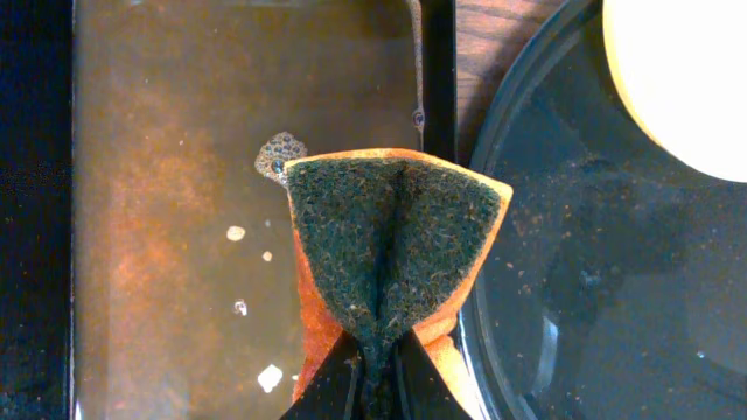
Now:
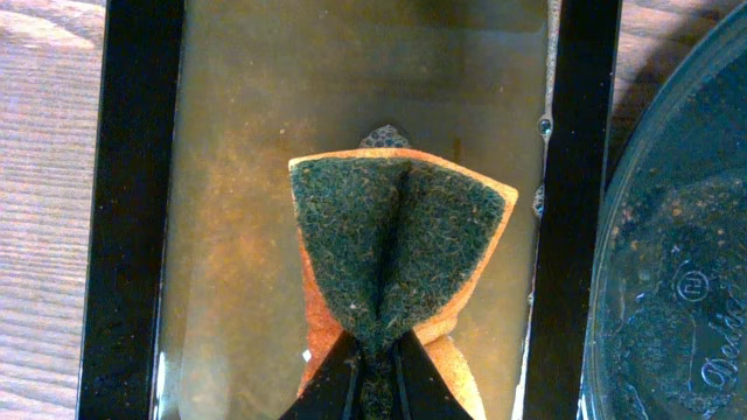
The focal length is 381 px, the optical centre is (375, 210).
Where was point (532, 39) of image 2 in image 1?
[403, 44]
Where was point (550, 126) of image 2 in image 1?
[422, 118]
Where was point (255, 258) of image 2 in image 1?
[166, 263]
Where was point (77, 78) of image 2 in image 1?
out of view
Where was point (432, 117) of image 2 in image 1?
[320, 119]
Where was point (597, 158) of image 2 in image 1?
[452, 143]
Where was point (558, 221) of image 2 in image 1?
hidden
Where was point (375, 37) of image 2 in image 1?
[262, 52]
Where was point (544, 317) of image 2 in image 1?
hidden
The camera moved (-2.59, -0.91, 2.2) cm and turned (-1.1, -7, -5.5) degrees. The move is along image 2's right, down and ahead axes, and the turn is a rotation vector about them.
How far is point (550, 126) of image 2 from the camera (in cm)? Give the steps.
Same point in image 1: (422, 118)
Lens distortion: small
Without the rotation = (422, 118) rotated by (1.1, 7, 5.5) degrees = (480, 115)
Shift in x = 480 - 550 = -70 px
Pixels from centre = 480 - 375 = 105 px
Depth = (focal length × move right - pixels from centre × move ahead) / shift = (381 × (-2.59) - 105 × 2.2) / (-70) = (-986.79 - 231) / (-70) = -1217.79 / (-70) = 17.4 cm
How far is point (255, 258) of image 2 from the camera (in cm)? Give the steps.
Same point in image 1: (166, 263)
Lens distortion: small
Without the rotation = (166, 263) rotated by (1.1, 7, 5.5) degrees = (220, 236)
Shift in x = 220 - 255 = -35 px
Pixels from centre = 220 - 375 = -155 px
Depth = (focal length × move right - pixels from centre × move ahead) / shift = (381 × (-2.59) - (-155) × 2.2) / (-35) = (-986.79 - (-341)) / (-35) = -645.79 / (-35) = 18.5 cm
